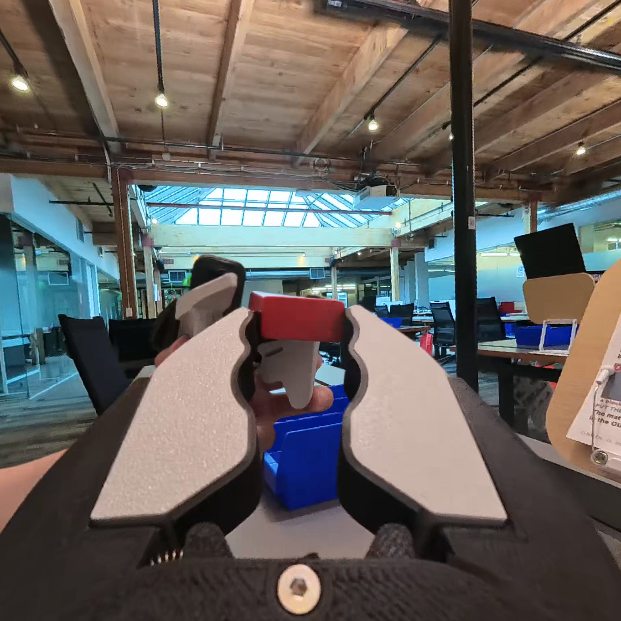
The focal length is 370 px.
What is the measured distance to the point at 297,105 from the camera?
4487 mm

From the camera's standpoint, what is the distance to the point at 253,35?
340.6 centimetres

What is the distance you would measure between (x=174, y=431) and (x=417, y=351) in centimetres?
6.7

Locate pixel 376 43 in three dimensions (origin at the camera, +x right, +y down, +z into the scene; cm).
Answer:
(56.2, -232.3, 342.7)

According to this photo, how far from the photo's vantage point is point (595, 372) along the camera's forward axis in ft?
1.23

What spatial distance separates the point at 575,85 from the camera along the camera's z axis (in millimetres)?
4304

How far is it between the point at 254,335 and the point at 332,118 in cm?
472.7

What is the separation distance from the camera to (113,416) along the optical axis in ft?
0.26

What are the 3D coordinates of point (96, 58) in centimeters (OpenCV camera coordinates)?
(-189.4, -219.2, 332.7)

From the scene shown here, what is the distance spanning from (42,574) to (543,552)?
3.03 inches

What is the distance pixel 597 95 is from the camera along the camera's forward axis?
4.83 m

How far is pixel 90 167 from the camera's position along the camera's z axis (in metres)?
4.76

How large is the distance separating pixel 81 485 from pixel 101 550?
1.5cm

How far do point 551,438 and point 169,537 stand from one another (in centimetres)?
43.2

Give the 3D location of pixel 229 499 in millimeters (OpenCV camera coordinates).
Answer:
(-16, 37, 68)

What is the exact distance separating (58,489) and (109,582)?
0.073 feet

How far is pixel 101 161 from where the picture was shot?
478.7cm

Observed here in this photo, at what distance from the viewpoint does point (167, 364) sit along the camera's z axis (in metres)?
0.10
